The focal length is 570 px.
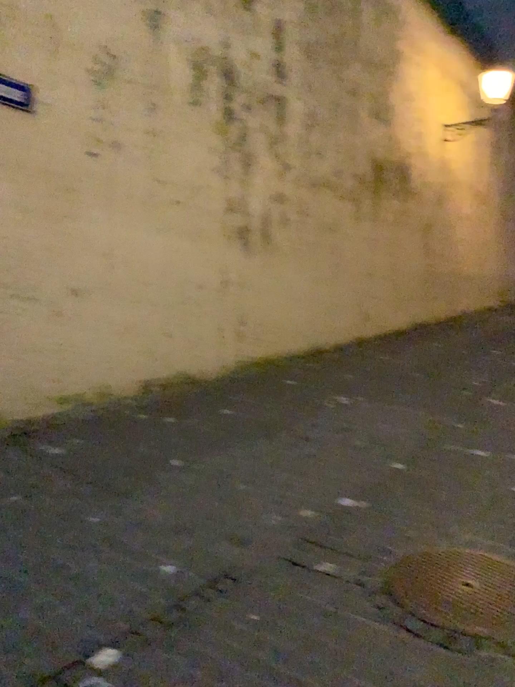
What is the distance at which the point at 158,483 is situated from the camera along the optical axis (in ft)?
12.0

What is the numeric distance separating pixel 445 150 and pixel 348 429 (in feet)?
7.54

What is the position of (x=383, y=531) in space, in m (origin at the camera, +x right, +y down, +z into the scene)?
(0.70, 1.07, 3.13)

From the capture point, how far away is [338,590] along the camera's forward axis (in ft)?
8.36

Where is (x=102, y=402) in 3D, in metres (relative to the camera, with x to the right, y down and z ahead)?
(-1.34, 0.58, 4.98)

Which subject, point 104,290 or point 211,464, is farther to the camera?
point 104,290

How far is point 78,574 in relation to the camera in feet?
8.50

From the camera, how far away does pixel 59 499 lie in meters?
3.34

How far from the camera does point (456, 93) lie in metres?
4.31

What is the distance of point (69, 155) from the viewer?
469cm

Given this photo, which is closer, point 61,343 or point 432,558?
point 432,558

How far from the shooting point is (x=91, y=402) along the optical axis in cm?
494

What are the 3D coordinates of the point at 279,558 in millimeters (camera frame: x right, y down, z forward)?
(111, 1101, 2834)

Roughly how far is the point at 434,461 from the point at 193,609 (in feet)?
8.00

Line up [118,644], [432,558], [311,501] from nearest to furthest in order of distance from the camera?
[118,644], [432,558], [311,501]

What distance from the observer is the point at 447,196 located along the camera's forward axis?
3.87m

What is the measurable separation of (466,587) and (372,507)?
2.88 ft

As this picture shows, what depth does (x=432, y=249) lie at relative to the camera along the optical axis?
3.82 meters

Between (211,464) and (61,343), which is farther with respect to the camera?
(61,343)

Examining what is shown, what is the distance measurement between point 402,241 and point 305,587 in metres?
2.69

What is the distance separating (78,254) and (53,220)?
33cm

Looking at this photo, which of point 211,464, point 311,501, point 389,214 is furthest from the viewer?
point 389,214

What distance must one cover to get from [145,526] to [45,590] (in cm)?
70
